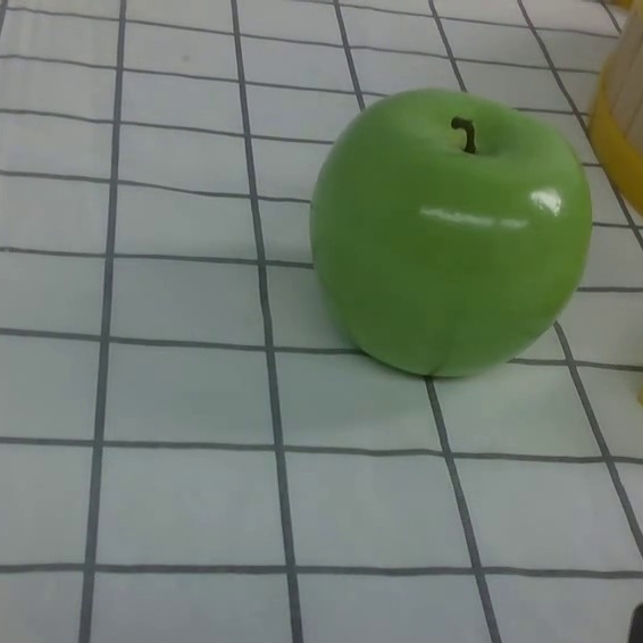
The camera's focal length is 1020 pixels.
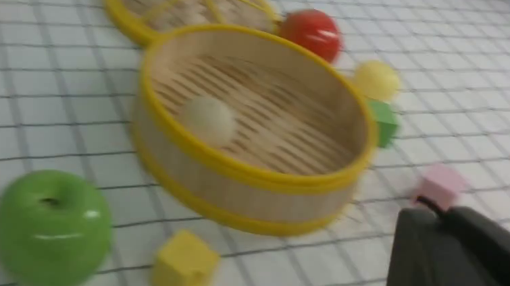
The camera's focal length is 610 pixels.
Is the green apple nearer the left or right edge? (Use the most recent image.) left
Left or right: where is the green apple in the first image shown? right
